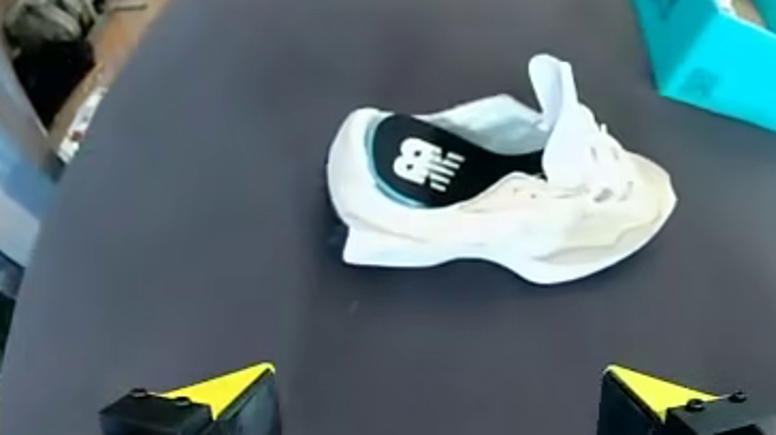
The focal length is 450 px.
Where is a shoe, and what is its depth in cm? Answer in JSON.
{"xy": [504, 182], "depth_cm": 27.5}
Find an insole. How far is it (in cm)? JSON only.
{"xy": [427, 165], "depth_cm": 29.4}
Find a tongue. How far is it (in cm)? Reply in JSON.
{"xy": [570, 124], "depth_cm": 24.6}
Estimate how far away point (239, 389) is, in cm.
8.8
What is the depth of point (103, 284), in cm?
31.4
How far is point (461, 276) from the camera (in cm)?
35.6
